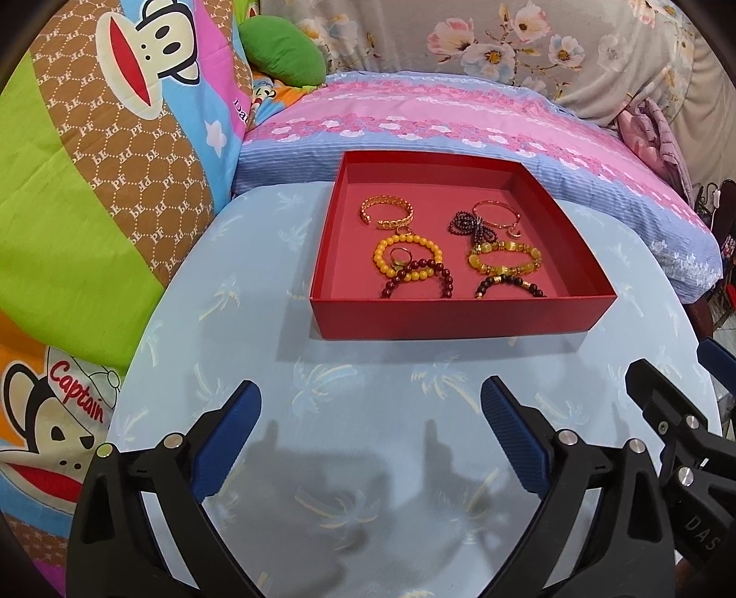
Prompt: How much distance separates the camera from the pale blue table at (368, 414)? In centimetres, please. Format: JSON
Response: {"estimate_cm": 17.4}

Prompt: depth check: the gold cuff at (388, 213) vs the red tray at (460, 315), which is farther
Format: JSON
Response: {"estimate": "gold cuff"}

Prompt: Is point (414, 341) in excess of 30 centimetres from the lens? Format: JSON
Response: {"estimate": false}

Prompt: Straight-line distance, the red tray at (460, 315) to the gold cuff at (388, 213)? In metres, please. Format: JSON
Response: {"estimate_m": 0.172}

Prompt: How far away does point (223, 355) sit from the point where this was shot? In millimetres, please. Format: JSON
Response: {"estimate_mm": 202}

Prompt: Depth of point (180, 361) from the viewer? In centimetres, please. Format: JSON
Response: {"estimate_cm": 19.7}

